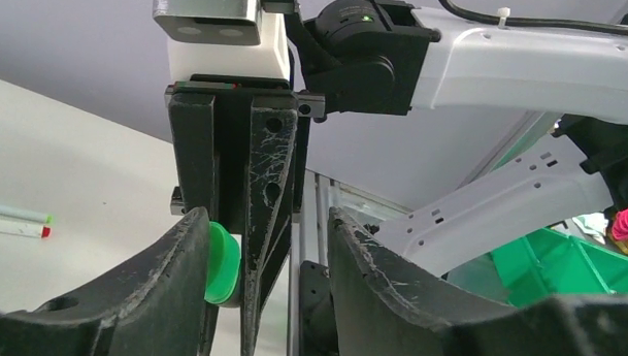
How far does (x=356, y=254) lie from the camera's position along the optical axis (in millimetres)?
103

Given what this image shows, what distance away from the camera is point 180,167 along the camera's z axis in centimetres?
20.7

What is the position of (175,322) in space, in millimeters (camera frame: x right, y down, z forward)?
(-28, 29, 89)

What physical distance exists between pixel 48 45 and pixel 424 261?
0.592m

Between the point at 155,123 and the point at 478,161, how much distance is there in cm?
55.2

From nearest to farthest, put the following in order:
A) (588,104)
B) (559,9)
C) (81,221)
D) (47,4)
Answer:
(588,104), (81,221), (47,4), (559,9)

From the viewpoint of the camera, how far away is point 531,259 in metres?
0.746

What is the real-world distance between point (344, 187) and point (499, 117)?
27.4 centimetres

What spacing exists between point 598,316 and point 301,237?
0.612 metres

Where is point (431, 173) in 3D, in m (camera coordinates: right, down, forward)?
(0.205, -0.008, 0.804)

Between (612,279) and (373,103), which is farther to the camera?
(612,279)

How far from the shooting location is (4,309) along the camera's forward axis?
38.0cm

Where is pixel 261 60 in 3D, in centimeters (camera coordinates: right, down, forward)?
(-2.5, -5.6, 20.9)

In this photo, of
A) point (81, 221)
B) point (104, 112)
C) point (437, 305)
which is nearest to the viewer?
point (437, 305)

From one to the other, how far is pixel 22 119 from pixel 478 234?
22.26 inches

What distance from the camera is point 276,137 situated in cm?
20.5

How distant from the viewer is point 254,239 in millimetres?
210

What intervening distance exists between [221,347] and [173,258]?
1.332 ft

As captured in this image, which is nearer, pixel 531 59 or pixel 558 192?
pixel 531 59

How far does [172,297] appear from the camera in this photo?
0.284ft

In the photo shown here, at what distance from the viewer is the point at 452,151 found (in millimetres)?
776

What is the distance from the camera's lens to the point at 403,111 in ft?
0.978
